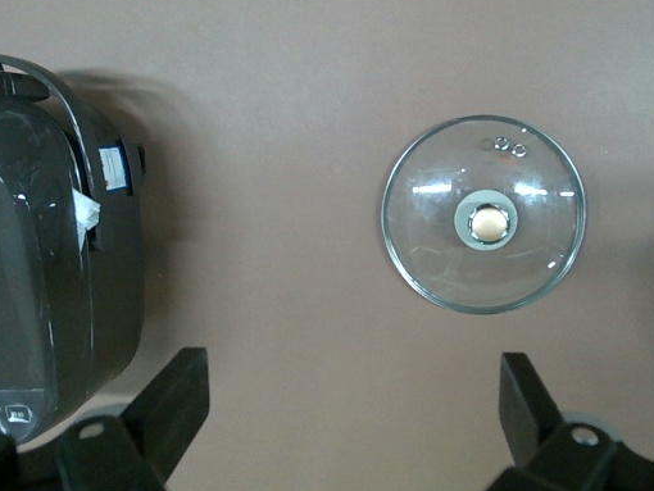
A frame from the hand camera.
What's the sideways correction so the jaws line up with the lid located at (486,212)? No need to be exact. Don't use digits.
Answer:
Twelve centimetres right
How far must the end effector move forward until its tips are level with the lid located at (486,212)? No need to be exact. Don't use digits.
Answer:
Thirty-eight centimetres
